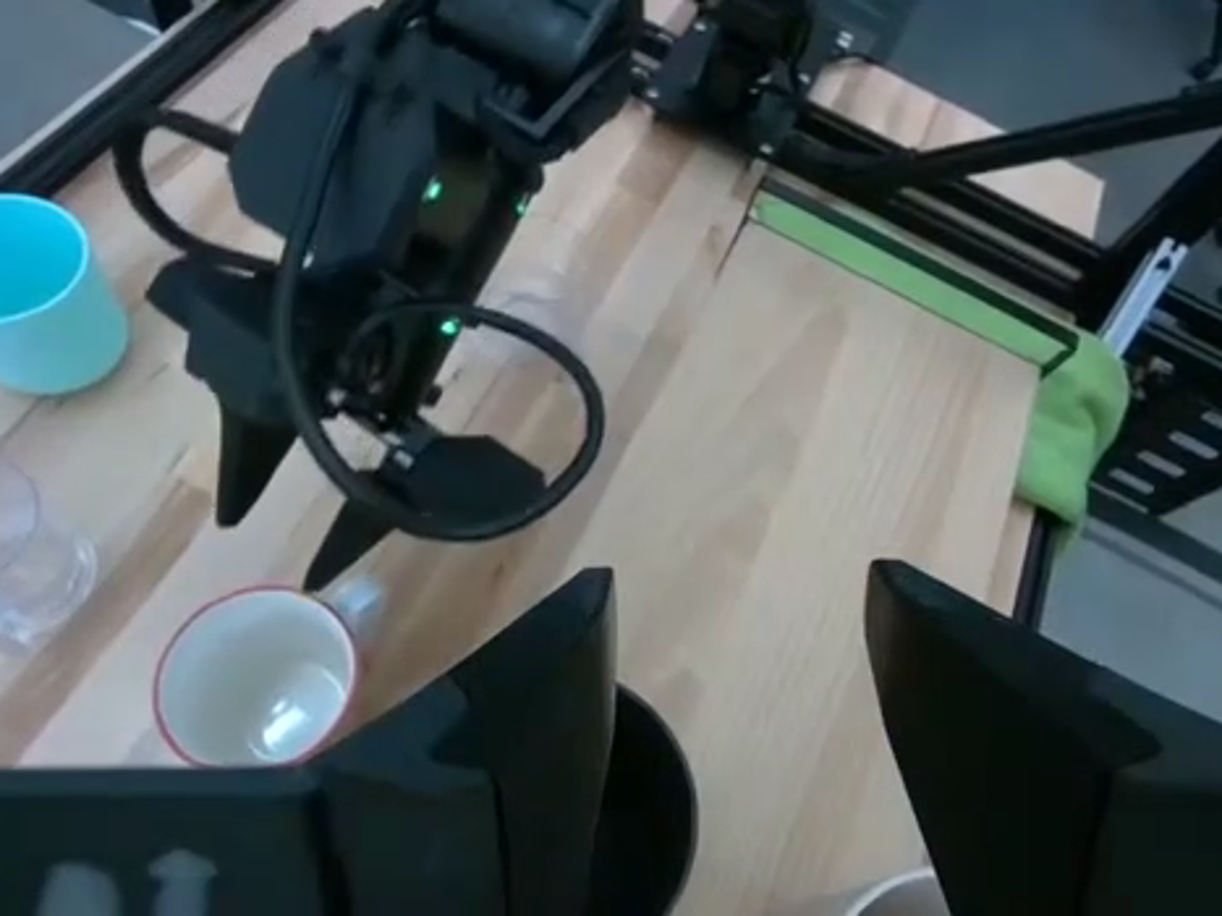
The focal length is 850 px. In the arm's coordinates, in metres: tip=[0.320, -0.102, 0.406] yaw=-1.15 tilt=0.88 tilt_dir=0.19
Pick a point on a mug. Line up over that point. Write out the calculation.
Mug: at (262, 679)
Where the gripper would land: (477, 841)
Gap right in the picture: about -0.108 m
Gap up in the picture: about 0.056 m
Picture right, in the arm's axes = (cos(yaw), sin(yaw)) = (cos(-1.15), sin(-1.15)) = (0.408, -0.913)
Picture up, in the arm's axes = (-sin(yaw), cos(yaw)) = (0.913, 0.408)
Move = gap right * picture right + gap up * picture up = -0.108 * (0.408, -0.913) + 0.056 * (0.913, 0.408) = (0.007, 0.121) m
New position = tip + move = (0.320, -0.102) + (0.007, 0.121) = (0.327, 0.019) m
Length of the move = sqrt(0.007^2 + 0.121^2) = 0.121 m
Lined up to begin with (within 0.02 m)? 0.121 >= 0.02, so no
